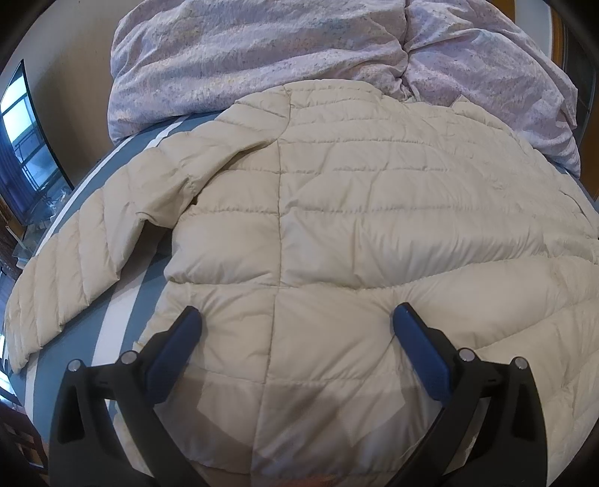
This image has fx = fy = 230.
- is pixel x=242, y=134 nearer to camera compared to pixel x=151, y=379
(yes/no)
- No.
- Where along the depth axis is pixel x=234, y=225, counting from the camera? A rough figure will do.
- 13 cm.
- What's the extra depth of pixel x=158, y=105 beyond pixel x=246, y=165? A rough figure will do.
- 15 cm.
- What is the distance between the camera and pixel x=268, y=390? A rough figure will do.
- 8 cm.
